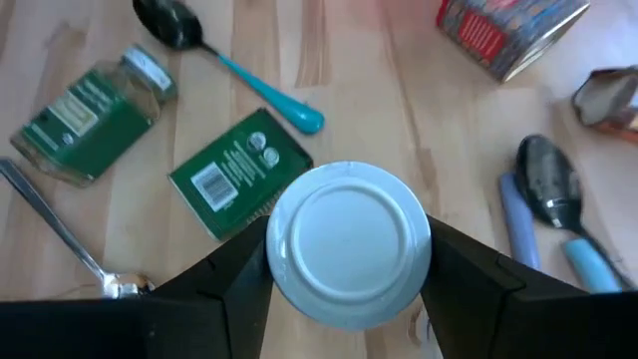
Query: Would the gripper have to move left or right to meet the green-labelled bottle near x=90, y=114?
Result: left
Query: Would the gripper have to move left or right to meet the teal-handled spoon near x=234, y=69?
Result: left
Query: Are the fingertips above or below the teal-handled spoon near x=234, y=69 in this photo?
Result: below
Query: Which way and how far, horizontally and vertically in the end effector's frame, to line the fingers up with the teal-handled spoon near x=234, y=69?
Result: left by 8.0 cm and up by 4.5 cm
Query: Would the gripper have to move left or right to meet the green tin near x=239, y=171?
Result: left
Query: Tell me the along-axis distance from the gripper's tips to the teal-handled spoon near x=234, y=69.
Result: roughly 18.9 cm
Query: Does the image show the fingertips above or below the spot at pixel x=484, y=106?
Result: below
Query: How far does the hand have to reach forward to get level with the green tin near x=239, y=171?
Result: roughly 10.6 cm
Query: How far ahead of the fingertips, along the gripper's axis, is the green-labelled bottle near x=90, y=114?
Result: roughly 12.3 cm
